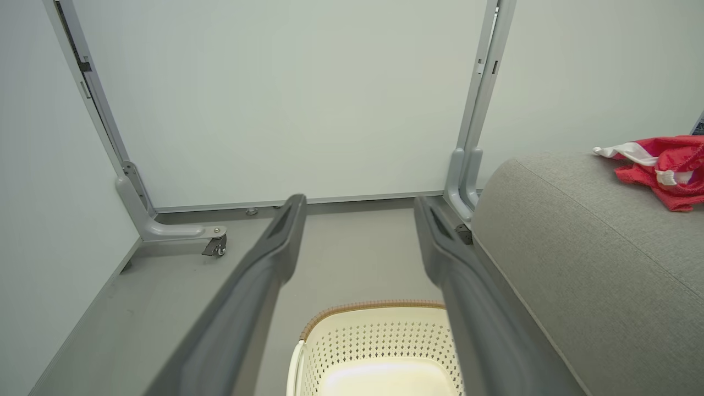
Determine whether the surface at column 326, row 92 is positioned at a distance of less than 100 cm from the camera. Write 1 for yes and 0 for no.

1

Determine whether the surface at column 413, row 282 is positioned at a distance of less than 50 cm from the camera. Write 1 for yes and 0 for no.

0

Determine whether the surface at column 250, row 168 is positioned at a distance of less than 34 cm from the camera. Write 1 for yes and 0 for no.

0

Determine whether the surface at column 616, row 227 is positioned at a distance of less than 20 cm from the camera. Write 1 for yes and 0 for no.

0

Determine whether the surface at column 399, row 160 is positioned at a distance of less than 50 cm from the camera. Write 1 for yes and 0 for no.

0

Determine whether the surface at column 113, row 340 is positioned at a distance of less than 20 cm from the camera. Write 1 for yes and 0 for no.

0

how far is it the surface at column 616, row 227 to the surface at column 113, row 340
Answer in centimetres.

95.0

